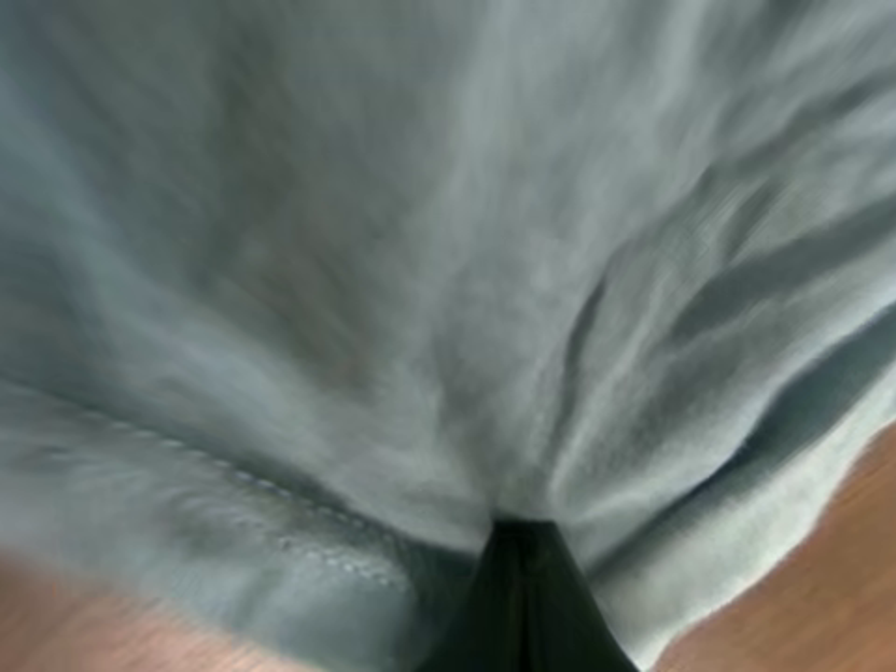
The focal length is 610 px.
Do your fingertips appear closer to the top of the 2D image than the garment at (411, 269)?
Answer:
No.
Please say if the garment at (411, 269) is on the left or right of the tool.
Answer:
Left, that's it.
